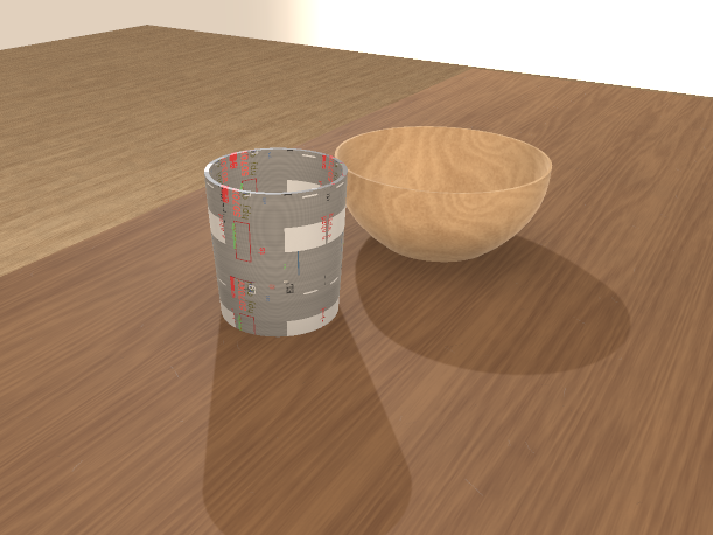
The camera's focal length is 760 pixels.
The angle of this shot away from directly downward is 64 deg.
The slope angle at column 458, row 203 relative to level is 87 deg.
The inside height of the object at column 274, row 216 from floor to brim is 7.8 centimetres.
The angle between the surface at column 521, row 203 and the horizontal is 82 deg.
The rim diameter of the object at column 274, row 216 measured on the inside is 7.1 centimetres.
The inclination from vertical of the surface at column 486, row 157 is 13 deg.
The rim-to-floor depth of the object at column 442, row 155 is 5.6 centimetres.
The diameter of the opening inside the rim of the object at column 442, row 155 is 14.1 centimetres.
